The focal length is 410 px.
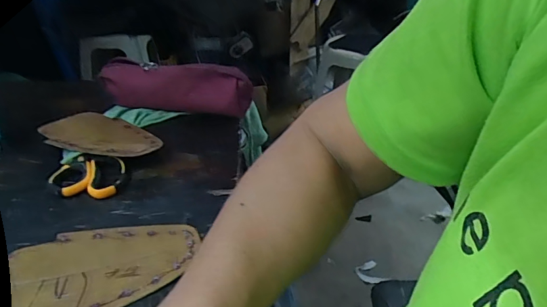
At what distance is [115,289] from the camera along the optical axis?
33.5cm

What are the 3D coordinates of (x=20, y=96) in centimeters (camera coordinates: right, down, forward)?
(-39.6, -9.0, 63.6)

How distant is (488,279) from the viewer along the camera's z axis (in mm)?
158

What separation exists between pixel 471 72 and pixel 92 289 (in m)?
0.32

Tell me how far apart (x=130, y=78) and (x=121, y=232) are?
0.939 feet

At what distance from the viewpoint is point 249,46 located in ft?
5.00

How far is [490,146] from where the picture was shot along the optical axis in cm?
18.8

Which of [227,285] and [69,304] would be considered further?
[69,304]

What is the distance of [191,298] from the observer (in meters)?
0.23

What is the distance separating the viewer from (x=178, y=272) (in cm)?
34.9

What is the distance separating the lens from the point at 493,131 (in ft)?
0.60

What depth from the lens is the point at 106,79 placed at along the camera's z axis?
0.61 meters

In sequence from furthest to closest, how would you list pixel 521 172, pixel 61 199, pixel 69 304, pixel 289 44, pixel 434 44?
pixel 289 44 → pixel 61 199 → pixel 69 304 → pixel 434 44 → pixel 521 172

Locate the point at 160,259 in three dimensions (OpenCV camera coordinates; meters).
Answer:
(-0.102, 0.095, 0.363)

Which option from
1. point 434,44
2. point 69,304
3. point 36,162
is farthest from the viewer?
point 36,162

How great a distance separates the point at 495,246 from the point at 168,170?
1.285 ft

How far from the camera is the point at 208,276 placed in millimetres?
237

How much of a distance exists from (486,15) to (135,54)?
196.2cm

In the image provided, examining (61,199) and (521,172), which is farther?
(61,199)

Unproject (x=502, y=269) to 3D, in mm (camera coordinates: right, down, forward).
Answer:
(87, 44, 154)

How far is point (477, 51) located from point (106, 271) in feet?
1.07

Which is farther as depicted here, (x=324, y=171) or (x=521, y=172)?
(x=324, y=171)

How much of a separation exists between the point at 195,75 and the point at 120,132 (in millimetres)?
131
